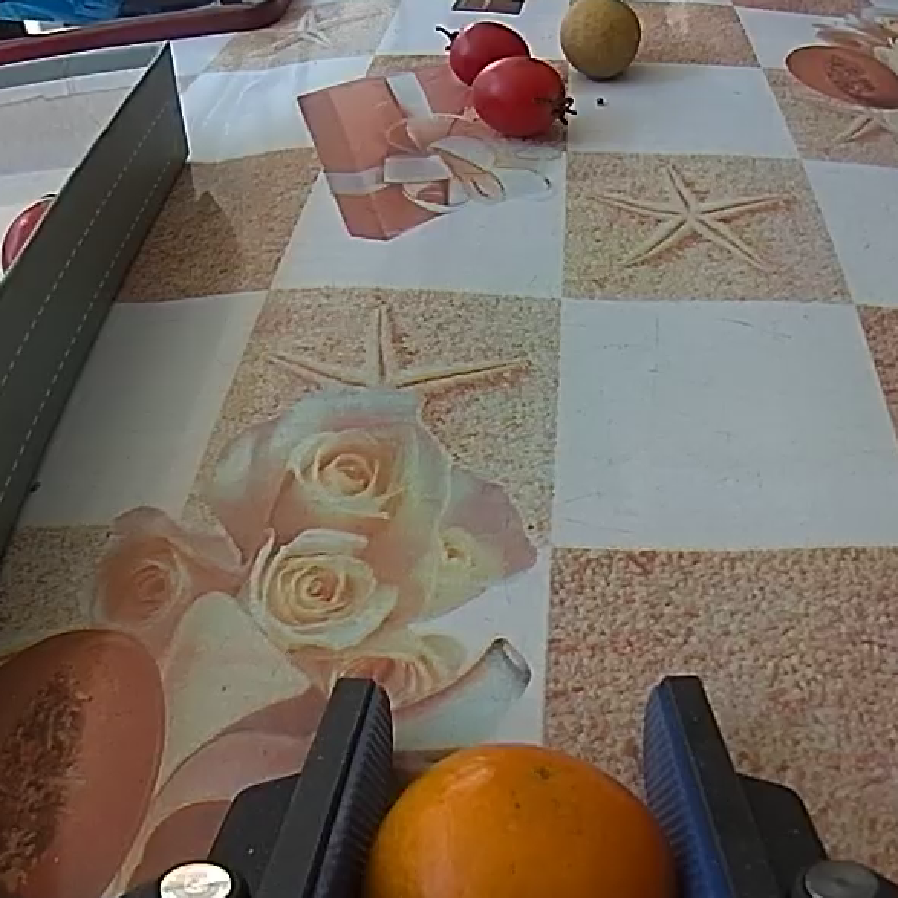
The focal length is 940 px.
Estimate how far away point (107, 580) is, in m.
0.15
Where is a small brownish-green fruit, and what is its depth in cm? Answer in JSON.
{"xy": [600, 28], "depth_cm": 26.0}
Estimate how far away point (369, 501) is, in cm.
15.8
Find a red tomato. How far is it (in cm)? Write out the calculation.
Location: (516, 97)
Endpoints: (471, 97), (565, 97)
Apparent size = 565 - 471 = 94 px
Real size: about 2.5 cm
Depth = focal length * real size / apparent size = 940 * 2.5 / 94 = 25.0 cm
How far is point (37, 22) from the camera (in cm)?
33.3
